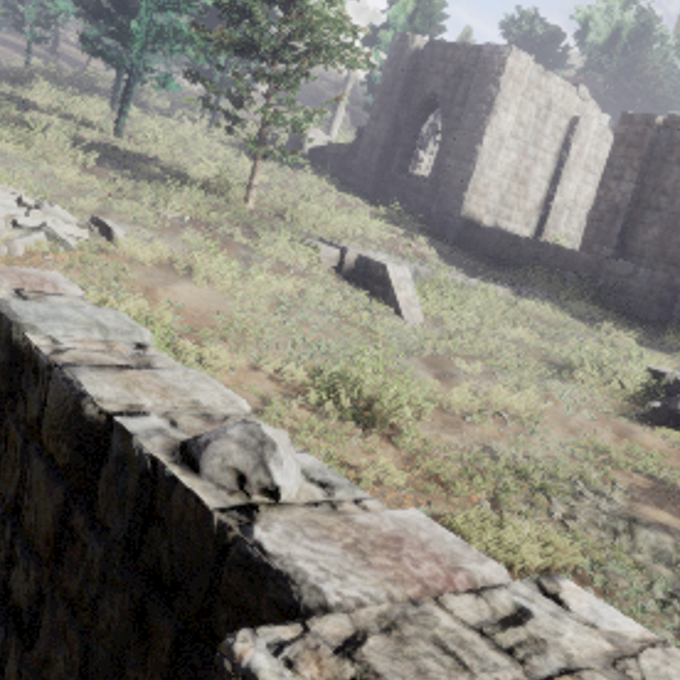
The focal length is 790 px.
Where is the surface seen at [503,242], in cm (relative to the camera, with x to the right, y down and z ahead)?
(567, -326, 2688)

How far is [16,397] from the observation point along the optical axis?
4.31 meters

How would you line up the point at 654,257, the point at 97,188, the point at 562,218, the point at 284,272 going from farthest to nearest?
the point at 562,218 → the point at 654,257 → the point at 97,188 → the point at 284,272

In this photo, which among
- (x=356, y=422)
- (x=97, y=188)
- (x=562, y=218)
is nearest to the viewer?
(x=356, y=422)

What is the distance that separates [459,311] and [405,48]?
1613 centimetres

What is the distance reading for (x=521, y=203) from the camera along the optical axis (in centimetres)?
3051

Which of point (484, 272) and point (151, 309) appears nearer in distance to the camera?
point (151, 309)

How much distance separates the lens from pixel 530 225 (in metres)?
31.3

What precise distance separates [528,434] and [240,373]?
14.7 ft

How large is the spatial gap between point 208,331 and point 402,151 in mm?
20457

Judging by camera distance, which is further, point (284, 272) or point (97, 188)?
point (97, 188)

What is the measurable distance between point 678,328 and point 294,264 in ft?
38.1

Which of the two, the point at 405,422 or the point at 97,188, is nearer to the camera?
the point at 405,422

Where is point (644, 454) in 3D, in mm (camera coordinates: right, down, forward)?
(4707, 1776, 11738)

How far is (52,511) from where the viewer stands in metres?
3.75

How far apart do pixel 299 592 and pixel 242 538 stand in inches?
13.2

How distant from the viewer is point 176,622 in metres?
2.75

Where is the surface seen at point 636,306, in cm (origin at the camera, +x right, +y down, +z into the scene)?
(897, -96, 2323)

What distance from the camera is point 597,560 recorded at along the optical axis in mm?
8534

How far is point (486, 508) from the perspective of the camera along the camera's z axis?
28.8 feet

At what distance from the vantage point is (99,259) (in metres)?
13.4

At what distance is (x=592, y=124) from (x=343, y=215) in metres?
13.7

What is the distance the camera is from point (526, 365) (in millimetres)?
15377
